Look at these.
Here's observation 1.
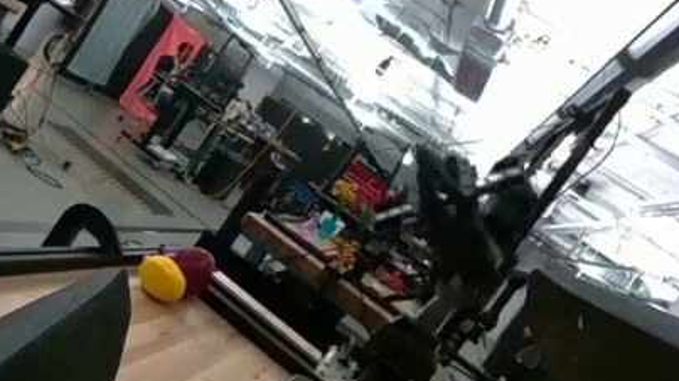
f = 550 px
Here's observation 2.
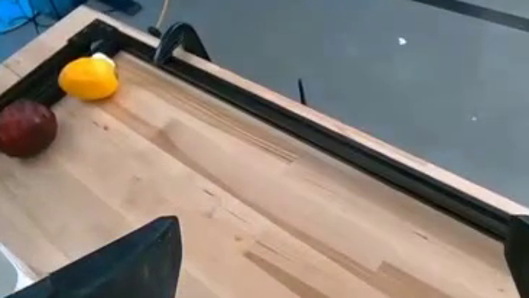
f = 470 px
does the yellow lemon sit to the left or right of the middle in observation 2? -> Left.
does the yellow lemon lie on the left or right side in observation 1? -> Left.
